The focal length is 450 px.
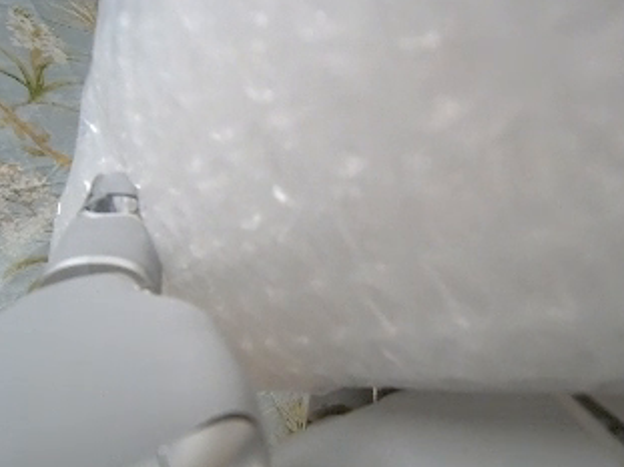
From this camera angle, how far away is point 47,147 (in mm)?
605

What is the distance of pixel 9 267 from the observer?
0.479 metres

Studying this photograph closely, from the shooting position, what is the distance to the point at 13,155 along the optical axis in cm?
57.2

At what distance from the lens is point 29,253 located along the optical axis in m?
0.499

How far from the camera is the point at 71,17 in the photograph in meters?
0.796
